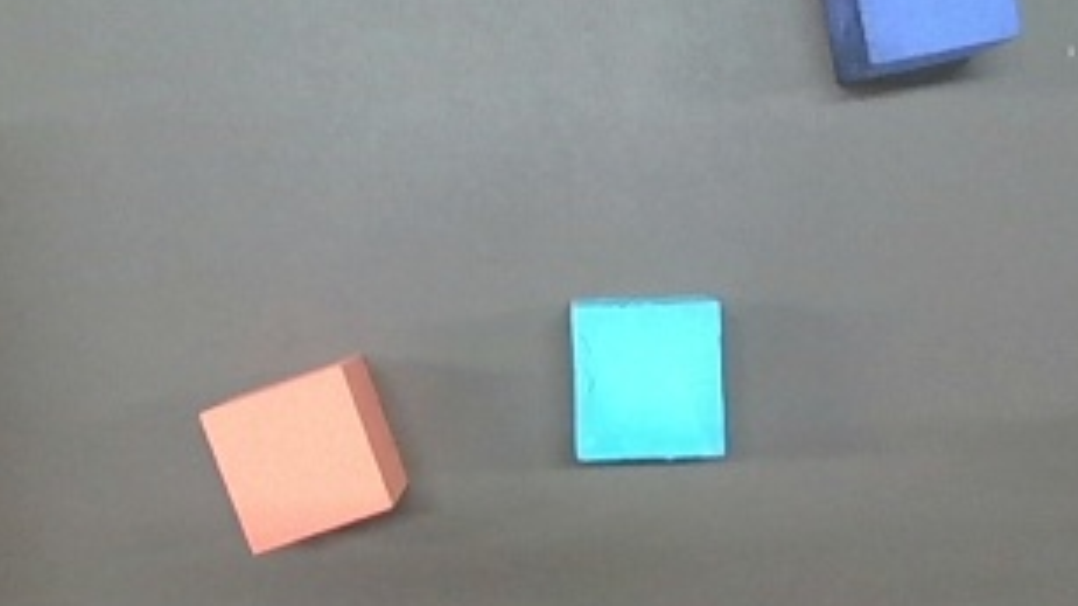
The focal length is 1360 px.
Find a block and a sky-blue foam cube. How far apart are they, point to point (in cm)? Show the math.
Block: pixel (306, 446), depth ≈ 53.0 cm
Sky-blue foam cube: pixel (645, 352), depth ≈ 52.8 cm
Difference in the image plane ≈ 13.7 cm
Depth difference = 53.0 - 52.8 = 0.2 cm
Straight-line distance = sqrt(difference in the image plane^2 + depth difference^2) = sqrt(13.7^2 + 0.2^2) = 13.7 cm
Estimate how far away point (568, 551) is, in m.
0.600
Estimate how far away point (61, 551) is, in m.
0.597
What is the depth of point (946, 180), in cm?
57.7
